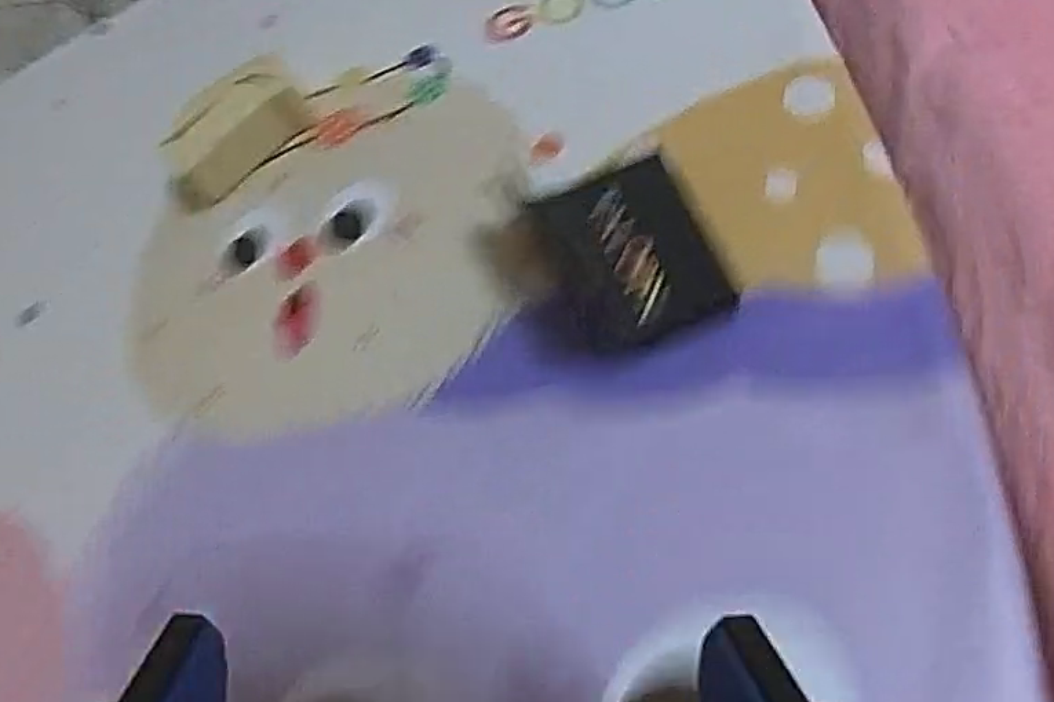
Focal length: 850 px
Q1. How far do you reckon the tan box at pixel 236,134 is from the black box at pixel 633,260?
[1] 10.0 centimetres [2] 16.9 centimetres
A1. 2

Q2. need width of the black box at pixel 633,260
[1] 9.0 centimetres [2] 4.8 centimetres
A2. 2

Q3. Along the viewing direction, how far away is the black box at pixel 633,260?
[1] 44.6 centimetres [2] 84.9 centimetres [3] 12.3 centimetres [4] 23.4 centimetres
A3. 4

